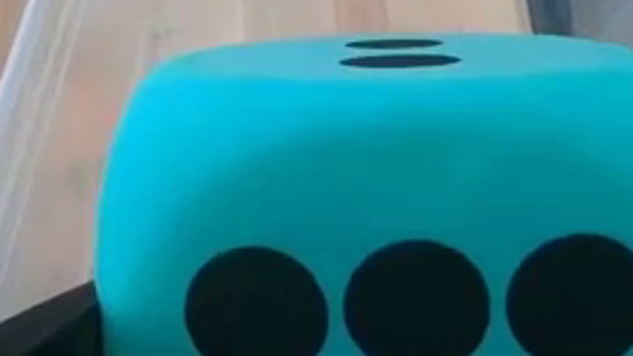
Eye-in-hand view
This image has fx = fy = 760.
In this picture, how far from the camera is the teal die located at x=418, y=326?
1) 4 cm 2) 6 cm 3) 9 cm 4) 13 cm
3
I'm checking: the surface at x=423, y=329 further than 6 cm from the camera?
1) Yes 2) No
1
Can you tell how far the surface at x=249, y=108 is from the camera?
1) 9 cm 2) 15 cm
1
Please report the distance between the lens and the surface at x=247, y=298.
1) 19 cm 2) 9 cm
2
